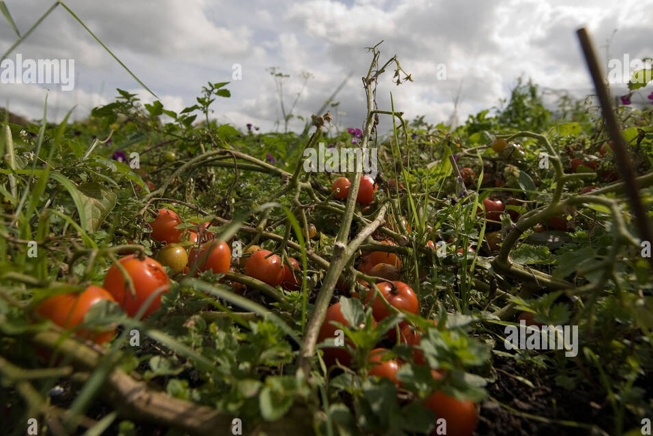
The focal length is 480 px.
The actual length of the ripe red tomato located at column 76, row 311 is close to 0.05 m.
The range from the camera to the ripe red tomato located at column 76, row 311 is 0.29 m.
